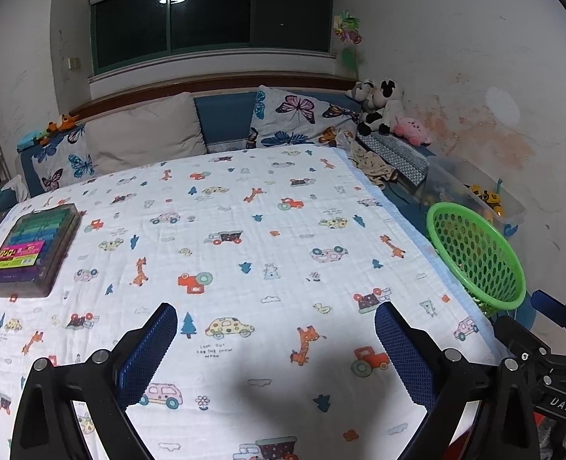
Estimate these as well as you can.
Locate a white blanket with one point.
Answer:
column 258, row 244
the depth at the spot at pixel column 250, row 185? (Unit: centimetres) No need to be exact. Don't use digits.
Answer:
forty-seven centimetres
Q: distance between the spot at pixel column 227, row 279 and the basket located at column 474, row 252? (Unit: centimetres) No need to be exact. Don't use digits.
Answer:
fifty-six centimetres
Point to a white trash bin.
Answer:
no white trash bin visible
